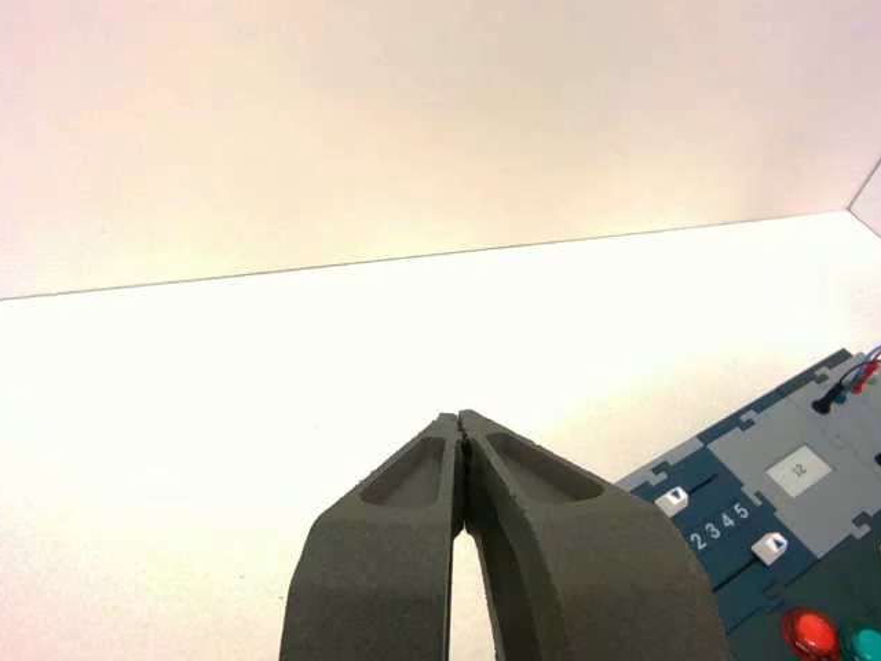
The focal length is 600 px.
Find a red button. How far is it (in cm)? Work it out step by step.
Location: (808, 630)
Edge pixels: (782, 634), (836, 634)
Span in pixels = 836 - 782 = 54 px
True span ≈ 3.1 cm
Depth = focal length * true span / span in pixels = 600 * 3.1 / 54 = 34.4 cm
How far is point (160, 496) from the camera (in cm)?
47.2
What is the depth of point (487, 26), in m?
0.530
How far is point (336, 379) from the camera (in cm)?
56.6
